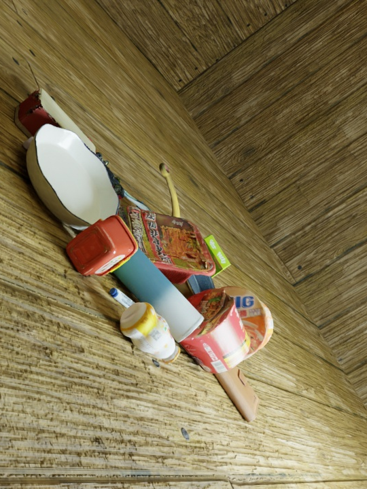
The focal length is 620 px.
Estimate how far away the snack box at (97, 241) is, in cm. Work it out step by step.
Edge pixels: (73, 266), (129, 229)
Physical size across the view: about 10.7 cm
Apparent size = sqrt((129 - 73)^2 + (266 - 229)^2) = 67 px
Distance from the camera = focal length * physical size / apparent size = 620 * 10.7 / 67 = 99.0 cm
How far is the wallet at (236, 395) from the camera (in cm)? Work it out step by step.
Edge pixels: (222, 372), (254, 419)
Physical size across the view: about 11.6 cm
Apparent size = sqrt((254 - 222)^2 + (419 - 372)^2) = 57 px
Distance from the camera = focal length * physical size / apparent size = 620 * 11.6 / 57 = 126.2 cm
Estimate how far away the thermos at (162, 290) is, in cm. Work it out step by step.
Edge pixels: (126, 260), (192, 331)
Physical size across the view: about 16.8 cm
Apparent size = sqrt((192 - 126)^2 + (331 - 260)^2) = 97 px
Distance from the camera = focal length * physical size / apparent size = 620 * 16.8 / 97 = 107.4 cm
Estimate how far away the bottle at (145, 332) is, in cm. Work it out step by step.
Edge pixels: (126, 308), (175, 357)
Physical size across the view: about 11.0 cm
Apparent size = sqrt((175 - 126)^2 + (357 - 308)^2) = 69 px
Distance from the camera = focal length * physical size / apparent size = 620 * 11.0 / 69 = 98.8 cm
